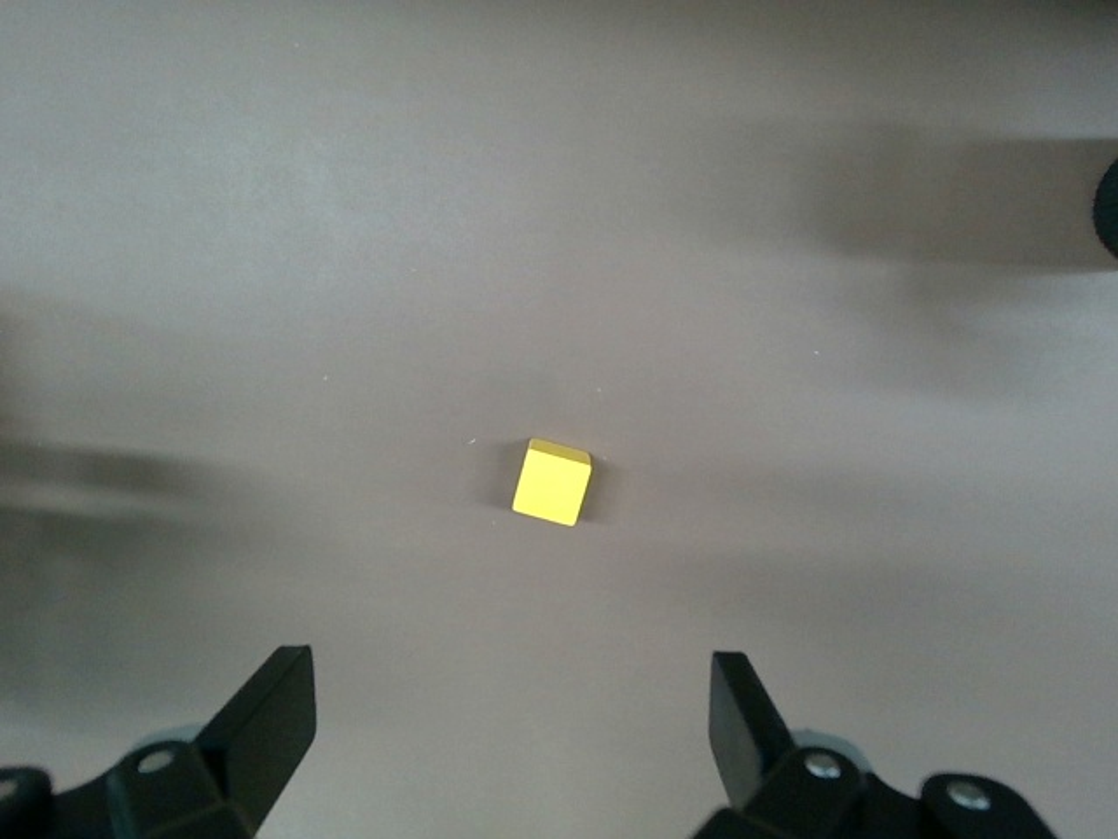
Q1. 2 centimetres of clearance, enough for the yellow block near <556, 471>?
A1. No.

